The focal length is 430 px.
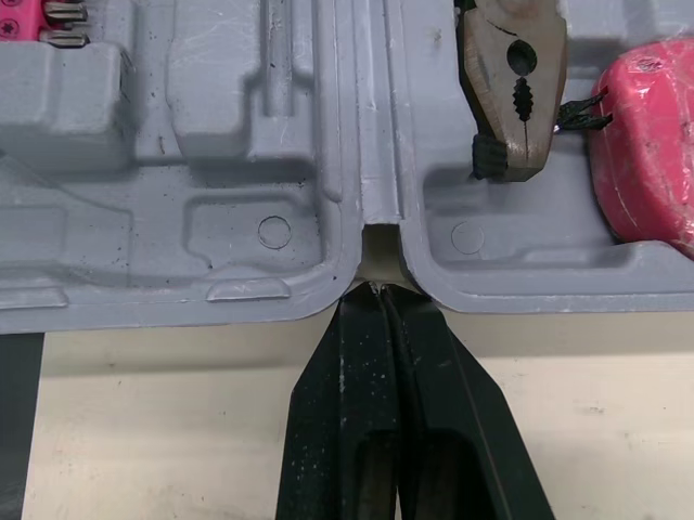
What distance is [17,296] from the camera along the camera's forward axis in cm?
8.3

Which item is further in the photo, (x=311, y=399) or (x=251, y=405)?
(x=251, y=405)

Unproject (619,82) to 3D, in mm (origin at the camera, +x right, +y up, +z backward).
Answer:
(62, 41, -94)

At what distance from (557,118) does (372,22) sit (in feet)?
0.160

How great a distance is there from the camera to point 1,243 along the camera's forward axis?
0.097 metres

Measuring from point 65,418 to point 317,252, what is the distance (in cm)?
7.0

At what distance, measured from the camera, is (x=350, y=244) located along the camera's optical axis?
0.285 ft

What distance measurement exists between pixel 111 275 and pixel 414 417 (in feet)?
0.252

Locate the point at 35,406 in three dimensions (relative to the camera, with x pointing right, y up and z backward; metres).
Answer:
(-0.073, -0.034, -0.098)

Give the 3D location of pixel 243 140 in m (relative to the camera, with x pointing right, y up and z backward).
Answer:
(-0.024, 0.028, -0.097)

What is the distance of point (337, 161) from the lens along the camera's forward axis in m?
0.091

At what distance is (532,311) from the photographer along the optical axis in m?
0.085

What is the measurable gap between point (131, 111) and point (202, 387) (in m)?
0.067

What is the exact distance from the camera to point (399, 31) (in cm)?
9.6

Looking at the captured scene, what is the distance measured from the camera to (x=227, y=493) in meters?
0.095

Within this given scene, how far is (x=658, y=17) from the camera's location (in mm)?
100

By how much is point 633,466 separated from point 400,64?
4.26 inches

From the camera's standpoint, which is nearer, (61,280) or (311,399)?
(311,399)

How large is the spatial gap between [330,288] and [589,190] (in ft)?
0.237

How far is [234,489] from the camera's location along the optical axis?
0.311 ft
